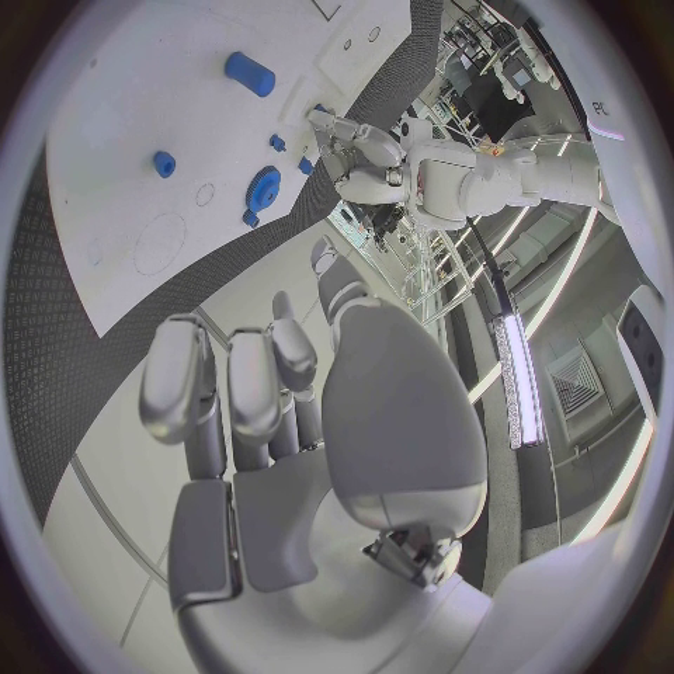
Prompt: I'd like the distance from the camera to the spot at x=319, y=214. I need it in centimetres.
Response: 65.2 cm

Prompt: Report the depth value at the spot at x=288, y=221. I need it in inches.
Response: 17.8 in

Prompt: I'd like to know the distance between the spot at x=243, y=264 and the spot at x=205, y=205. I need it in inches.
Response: 9.3 in

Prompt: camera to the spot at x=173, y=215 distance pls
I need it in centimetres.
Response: 13.4 cm

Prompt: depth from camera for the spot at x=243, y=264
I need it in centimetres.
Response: 39.7 cm

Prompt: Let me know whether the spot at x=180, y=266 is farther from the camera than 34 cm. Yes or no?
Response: no

